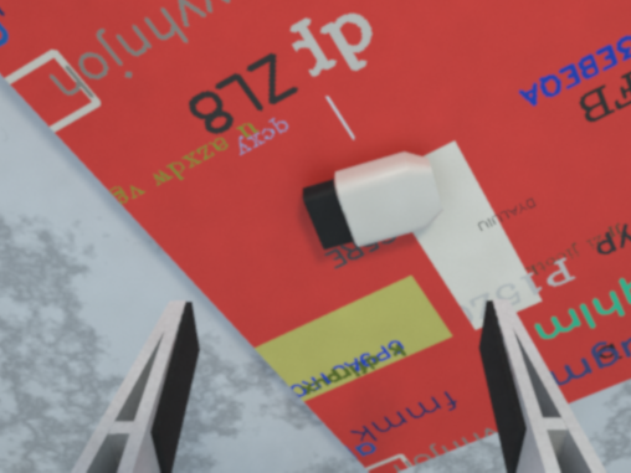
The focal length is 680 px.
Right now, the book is 74 millimeters from the gripper tips.
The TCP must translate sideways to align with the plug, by 9 millimeters to the right.
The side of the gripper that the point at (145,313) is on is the left.
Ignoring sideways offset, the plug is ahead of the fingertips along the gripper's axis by 58 millimeters.
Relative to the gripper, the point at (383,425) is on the right.
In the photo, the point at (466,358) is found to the right of the gripper.
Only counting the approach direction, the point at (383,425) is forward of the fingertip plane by 67 millimeters.
